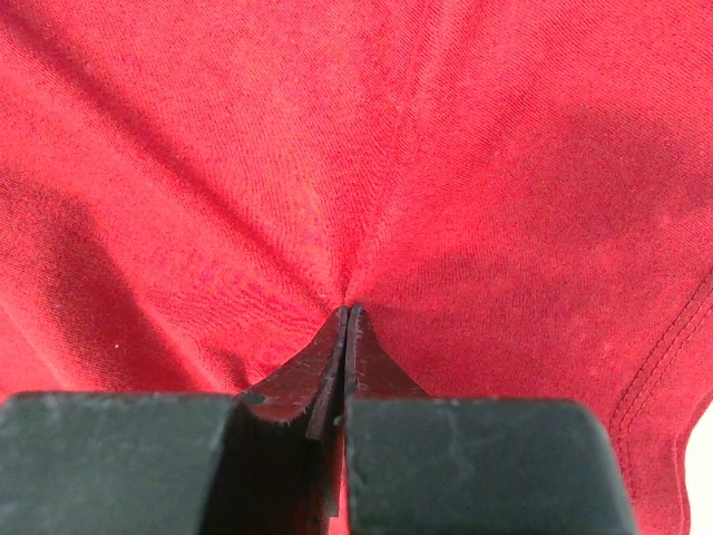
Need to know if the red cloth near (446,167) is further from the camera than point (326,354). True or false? true
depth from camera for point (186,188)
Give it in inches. 5.3 inches
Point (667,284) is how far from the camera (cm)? 13.2 centimeters
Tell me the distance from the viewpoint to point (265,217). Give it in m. 0.135 meters
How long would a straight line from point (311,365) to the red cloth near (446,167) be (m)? 0.069 meters
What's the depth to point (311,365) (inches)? 3.7 inches
